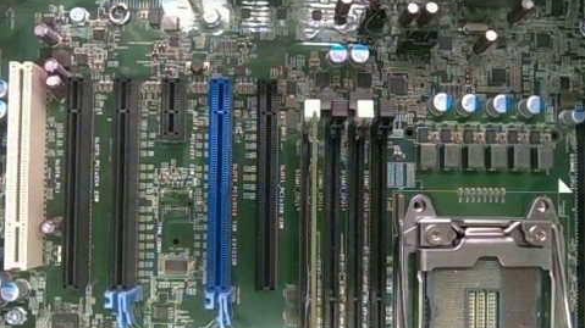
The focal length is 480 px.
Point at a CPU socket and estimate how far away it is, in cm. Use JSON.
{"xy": [484, 311], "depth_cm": 21.2}
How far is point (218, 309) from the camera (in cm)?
20.5
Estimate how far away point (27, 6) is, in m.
0.213
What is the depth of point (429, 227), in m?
0.211
